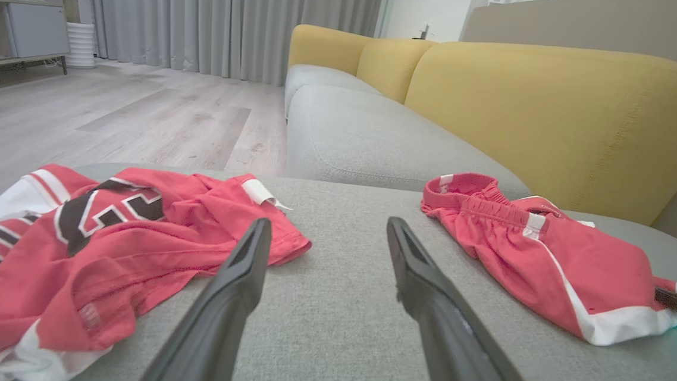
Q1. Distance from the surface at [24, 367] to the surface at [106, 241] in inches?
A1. 2.8

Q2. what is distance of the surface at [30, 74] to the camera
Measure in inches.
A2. 78.0

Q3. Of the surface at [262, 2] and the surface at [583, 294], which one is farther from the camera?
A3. surface at [262, 2]

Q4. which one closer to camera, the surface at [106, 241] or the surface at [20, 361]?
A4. surface at [20, 361]

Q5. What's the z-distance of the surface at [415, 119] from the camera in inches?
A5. 42.1

